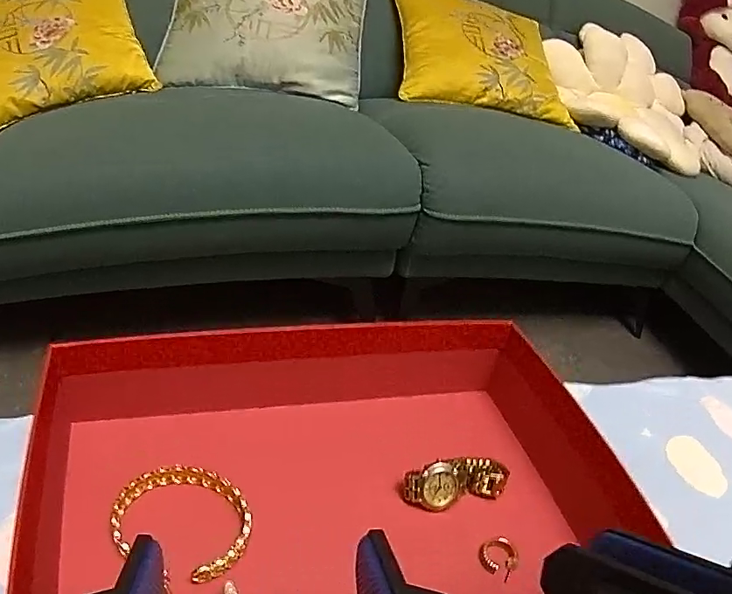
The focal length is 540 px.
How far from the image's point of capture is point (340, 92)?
1.06 metres

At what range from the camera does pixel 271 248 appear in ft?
2.51

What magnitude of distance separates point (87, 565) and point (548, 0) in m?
1.74

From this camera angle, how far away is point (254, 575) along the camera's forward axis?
18.6cm

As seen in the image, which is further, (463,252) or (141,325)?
(141,325)

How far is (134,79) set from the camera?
925 millimetres

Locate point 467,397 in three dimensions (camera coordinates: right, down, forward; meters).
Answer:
(0.059, 0.055, 0.304)

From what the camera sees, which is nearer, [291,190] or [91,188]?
[91,188]

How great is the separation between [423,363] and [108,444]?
165mm

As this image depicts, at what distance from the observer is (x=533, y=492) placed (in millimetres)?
251

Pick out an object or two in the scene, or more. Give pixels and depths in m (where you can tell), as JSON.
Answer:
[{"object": "green sofa", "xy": [172, 205], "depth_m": 0.678}, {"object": "gold chain bracelet", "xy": [181, 520]}, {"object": "red tray", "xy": [592, 441], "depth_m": 0.228}]

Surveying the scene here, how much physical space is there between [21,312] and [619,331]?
4.457ft

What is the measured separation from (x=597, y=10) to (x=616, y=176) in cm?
89.5

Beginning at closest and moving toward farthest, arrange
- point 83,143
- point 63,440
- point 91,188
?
point 63,440 → point 91,188 → point 83,143

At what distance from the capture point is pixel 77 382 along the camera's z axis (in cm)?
22.2

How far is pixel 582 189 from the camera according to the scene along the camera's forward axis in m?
0.91

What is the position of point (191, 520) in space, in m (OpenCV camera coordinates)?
(-0.071, 0.091, 0.201)

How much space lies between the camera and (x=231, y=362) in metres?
0.25
